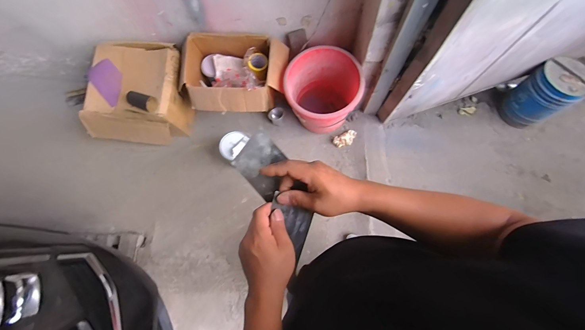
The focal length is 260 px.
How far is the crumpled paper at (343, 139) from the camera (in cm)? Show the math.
Opposite edges: (333, 144), (356, 133)
Actual size ≈ 14.6 cm
Size in pixels = √((356 - 333)² + (144 - 133)²) = 25 px
Depth = focal length · actual size / size in pixels = 260 · 14.6 / 25 = 151.8 cm
